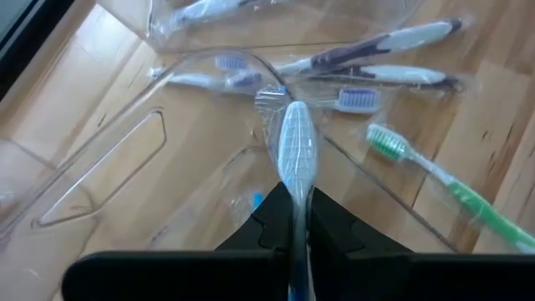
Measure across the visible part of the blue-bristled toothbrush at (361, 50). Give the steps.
Actual span: about 14.7 cm
Edges: (279, 71), (461, 25)
Span in pixels = sqrt((461 - 279)^2 + (71 - 25)^2) = 188 px
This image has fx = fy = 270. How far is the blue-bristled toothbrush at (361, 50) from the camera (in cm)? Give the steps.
Depth = focal length * actual span / span in pixels = 270 * 14.7 / 188 = 21.1 cm
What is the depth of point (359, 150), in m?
0.200
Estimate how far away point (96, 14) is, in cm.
26.5
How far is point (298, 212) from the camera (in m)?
0.090
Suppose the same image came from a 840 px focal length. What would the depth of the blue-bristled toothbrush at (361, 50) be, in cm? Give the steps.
Depth = focal length * actual span / span in pixels = 840 * 14.7 / 188 = 65.7 cm
